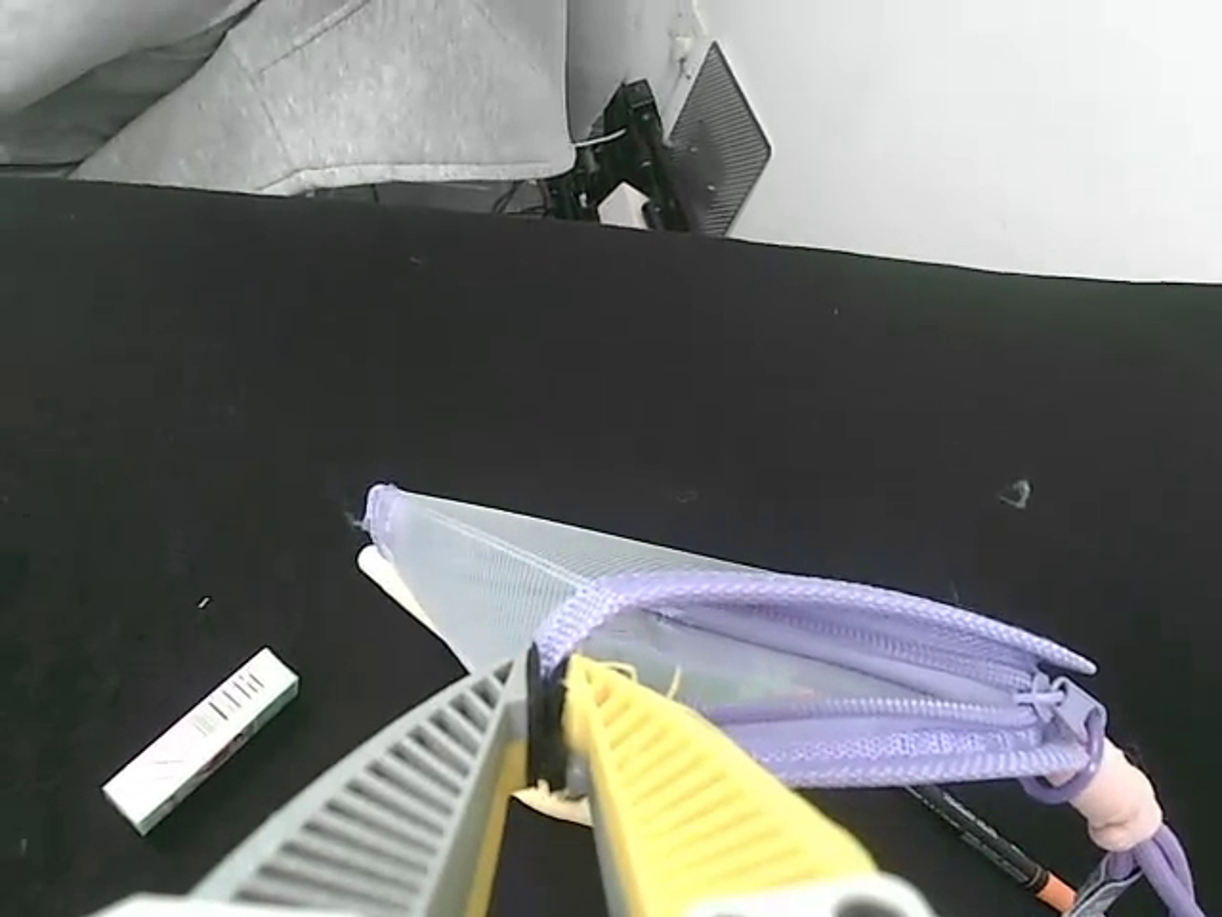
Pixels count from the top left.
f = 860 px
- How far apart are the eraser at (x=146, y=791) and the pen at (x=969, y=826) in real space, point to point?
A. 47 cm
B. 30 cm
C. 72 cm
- B. 30 cm
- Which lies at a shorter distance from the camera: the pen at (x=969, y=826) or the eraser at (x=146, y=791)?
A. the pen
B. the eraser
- B. the eraser
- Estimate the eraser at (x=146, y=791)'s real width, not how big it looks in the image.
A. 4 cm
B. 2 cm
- B. 2 cm
